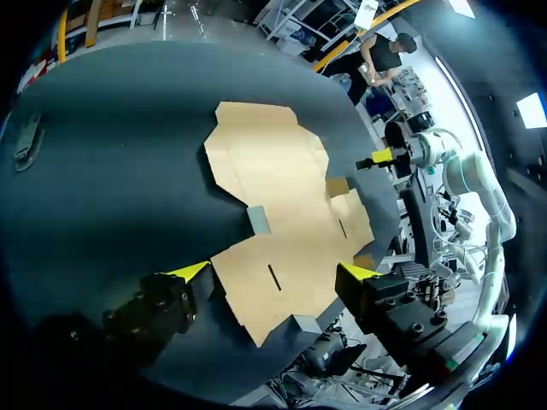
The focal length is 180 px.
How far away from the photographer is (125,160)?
163 mm

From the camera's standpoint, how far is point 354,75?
1337mm

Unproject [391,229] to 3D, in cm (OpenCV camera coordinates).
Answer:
(40.3, 10.0, 53.0)

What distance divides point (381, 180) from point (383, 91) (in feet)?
13.424

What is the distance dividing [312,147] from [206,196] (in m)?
0.250

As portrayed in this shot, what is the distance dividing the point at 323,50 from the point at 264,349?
3897 mm

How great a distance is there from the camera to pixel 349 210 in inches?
15.24

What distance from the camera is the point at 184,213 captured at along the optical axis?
196 mm

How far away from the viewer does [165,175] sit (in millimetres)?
192

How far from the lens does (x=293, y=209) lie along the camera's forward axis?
11.49 inches

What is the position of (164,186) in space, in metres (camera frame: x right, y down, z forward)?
(-0.133, -0.017, 0.189)

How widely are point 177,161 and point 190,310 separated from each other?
19.1cm

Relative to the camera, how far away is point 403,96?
298.6 centimetres

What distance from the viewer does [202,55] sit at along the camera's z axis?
0.893 feet

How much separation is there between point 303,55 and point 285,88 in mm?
3179

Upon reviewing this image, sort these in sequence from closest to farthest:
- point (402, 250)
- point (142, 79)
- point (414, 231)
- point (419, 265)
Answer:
point (142, 79), point (414, 231), point (419, 265), point (402, 250)

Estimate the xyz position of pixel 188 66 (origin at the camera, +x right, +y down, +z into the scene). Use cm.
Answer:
(-16.7, -25.9, 24.6)

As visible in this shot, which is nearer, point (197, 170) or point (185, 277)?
point (185, 277)

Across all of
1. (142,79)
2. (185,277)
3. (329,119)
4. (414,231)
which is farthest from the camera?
(414,231)

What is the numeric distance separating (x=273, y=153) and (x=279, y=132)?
0.055 m

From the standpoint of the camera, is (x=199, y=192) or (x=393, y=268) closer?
(x=199, y=192)

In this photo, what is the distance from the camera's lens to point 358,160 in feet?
1.629
